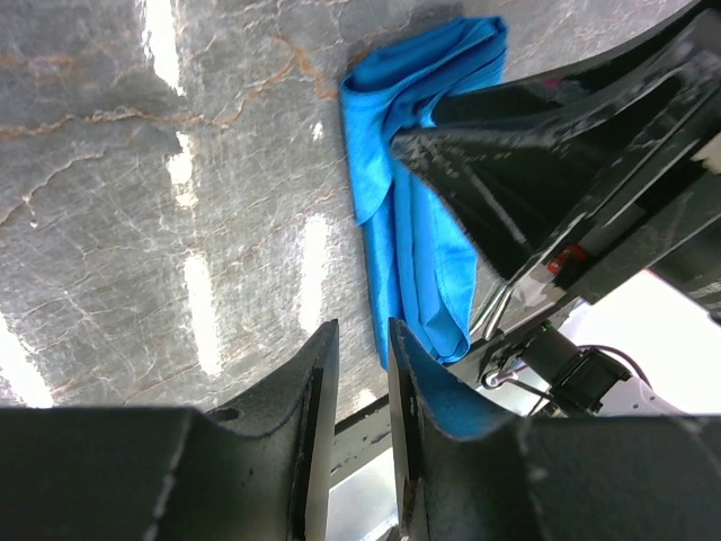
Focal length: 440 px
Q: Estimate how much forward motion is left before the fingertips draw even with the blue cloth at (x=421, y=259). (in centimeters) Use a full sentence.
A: The forward distance from the fingertips along the gripper's axis to the blue cloth at (x=421, y=259) is 9.9 cm.
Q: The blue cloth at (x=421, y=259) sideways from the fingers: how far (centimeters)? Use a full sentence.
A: With respect to the gripper tips, the lateral displacement of the blue cloth at (x=421, y=259) is 3.6 cm right.
